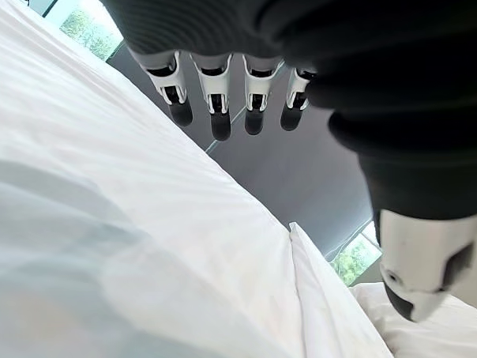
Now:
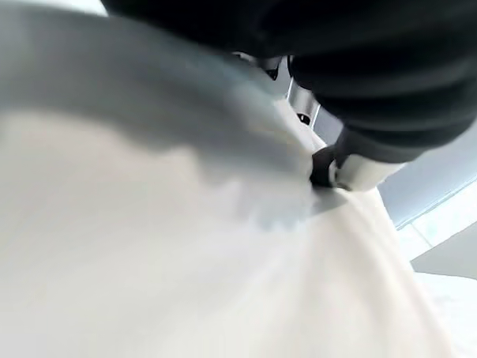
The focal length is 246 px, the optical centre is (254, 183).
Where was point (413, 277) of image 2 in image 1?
[341, 352]
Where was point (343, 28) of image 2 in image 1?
on the gripper
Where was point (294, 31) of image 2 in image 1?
on the gripper
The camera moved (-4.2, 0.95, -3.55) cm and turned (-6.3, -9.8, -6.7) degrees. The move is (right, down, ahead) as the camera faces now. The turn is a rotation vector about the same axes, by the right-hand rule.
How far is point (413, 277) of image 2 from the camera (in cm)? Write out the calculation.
In image 1: (341, 352)
Lens distortion: small
Corrected for the turn = (341, 352) rotated by (6.3, 9.8, 6.7) degrees = (364, 336)
Shift in y = 336 - 277 = 59 px
Pixels from centre = 336 - 183 = 153 px
Depth = (focal length × move down - pixels from centre × move ahead) / shift = (246 × 0.95 - 153 × (-3.55)) / 59 = (233.7 - (-543.15)) / 59 = 776.85 / 59 = 13.2 cm
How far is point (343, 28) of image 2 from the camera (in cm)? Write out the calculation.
In image 1: it moves with the camera, so can't triangulate
Depth by eye ≈ 5.8 cm
